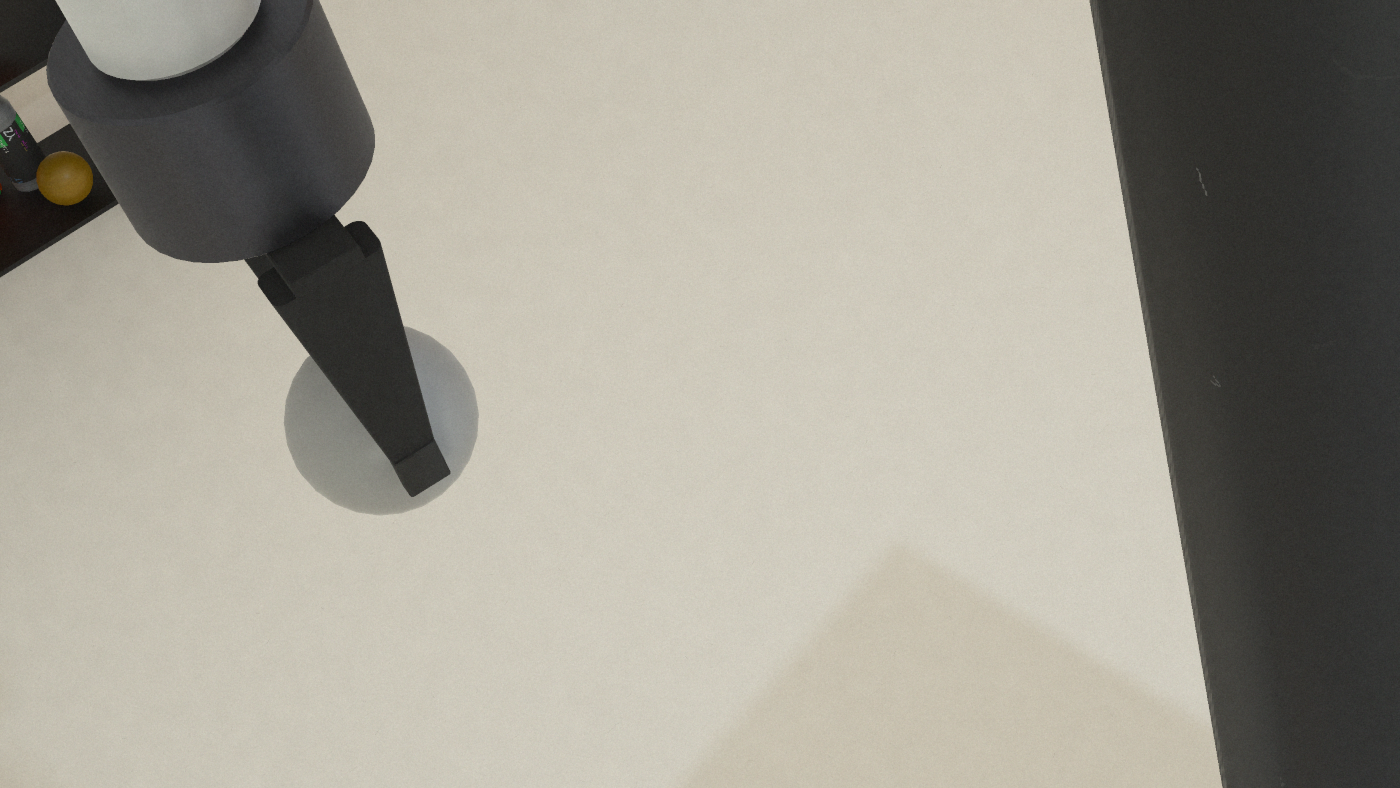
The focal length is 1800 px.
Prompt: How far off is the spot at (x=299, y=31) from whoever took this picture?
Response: 48.2 centimeters

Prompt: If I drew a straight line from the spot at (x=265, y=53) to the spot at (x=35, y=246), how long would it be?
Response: 187.8 centimeters

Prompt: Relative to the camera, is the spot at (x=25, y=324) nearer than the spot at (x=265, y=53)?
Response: no

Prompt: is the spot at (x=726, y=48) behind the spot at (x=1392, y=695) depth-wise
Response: yes

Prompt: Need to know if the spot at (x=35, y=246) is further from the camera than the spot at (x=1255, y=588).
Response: yes

